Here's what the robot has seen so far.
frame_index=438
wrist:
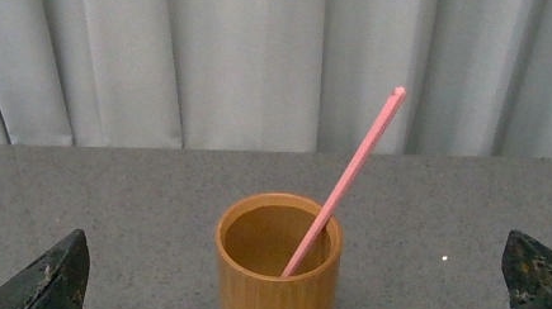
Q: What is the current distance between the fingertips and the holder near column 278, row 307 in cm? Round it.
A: 22
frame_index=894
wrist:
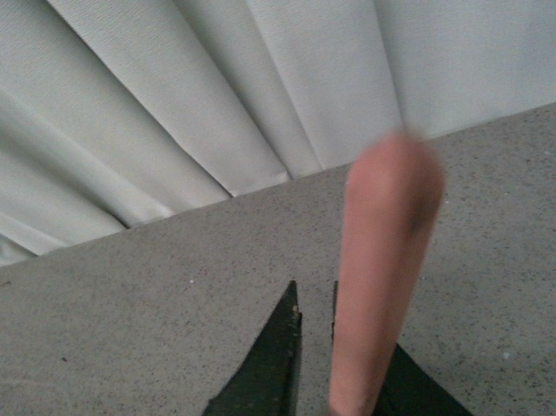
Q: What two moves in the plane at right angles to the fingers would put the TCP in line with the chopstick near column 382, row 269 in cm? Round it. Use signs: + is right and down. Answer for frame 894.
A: 1, -4
